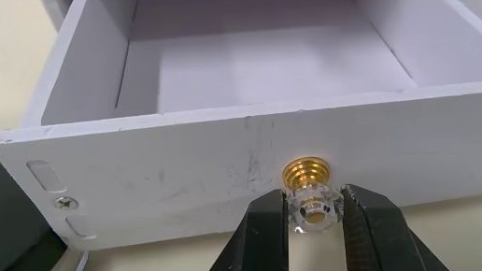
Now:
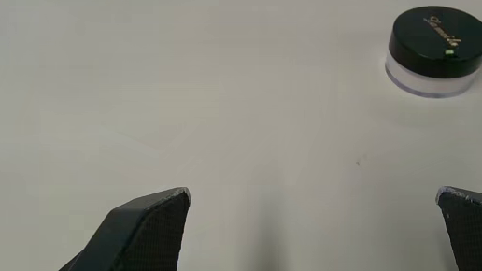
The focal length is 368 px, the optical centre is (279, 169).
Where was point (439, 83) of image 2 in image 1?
out of view
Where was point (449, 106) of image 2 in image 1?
out of view
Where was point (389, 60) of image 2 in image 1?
out of view
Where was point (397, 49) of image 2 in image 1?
out of view
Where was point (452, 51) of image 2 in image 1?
out of view
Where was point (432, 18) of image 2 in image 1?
out of view
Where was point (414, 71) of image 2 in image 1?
out of view
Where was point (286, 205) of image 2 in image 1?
out of view
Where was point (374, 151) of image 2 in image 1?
out of view
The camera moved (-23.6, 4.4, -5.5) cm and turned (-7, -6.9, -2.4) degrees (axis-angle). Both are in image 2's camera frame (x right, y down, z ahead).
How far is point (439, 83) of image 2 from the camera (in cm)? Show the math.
Match in image 1: out of view, so can't triangulate
Depth by eye ~ 19.4 cm
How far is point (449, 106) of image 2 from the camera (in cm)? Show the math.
Match in image 1: out of view, so can't triangulate
Depth by eye ~ 19.7 cm
